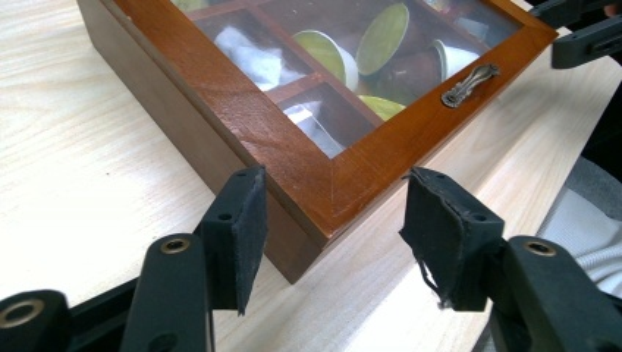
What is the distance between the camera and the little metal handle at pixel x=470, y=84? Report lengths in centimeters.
16.9cm
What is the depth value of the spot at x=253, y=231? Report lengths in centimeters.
8.4cm
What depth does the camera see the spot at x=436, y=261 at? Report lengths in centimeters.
8.4cm
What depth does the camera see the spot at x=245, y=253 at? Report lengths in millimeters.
78mm
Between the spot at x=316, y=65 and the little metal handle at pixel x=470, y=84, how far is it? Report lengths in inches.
3.3in
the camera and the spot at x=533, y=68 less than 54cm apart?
yes
